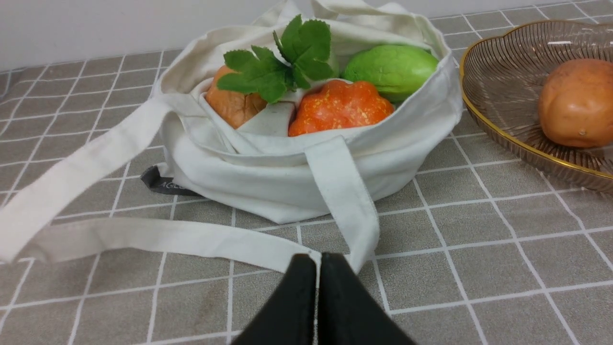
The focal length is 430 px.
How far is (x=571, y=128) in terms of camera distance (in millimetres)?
324

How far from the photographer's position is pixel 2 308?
269 millimetres

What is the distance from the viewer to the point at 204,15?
1.708 feet

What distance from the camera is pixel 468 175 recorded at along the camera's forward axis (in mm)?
349

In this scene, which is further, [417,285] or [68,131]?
[68,131]

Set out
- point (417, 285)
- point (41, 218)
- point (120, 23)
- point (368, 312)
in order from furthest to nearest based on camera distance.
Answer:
point (120, 23)
point (417, 285)
point (41, 218)
point (368, 312)

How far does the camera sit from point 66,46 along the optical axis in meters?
0.521

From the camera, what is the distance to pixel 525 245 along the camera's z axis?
295 millimetres

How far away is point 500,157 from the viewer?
1.194ft

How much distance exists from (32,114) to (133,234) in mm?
232

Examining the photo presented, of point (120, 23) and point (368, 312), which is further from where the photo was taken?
point (120, 23)

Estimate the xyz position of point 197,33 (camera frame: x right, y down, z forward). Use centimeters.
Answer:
(-13.7, -17.8, 53.5)

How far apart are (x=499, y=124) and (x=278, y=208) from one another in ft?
0.713

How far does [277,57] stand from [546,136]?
0.234m

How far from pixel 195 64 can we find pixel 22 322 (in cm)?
21.4

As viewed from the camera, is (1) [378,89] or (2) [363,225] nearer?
(2) [363,225]

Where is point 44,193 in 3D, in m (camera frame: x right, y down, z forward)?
(-0.140, 0.008, 0.231)

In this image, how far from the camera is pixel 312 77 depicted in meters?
0.284

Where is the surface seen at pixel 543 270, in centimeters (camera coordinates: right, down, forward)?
(15.1, 6.0, 27.9)

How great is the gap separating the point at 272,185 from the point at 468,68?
239 millimetres

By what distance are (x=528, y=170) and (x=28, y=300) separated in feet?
1.217

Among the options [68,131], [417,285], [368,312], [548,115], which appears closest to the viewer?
[368,312]

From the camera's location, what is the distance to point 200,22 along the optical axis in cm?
52.7
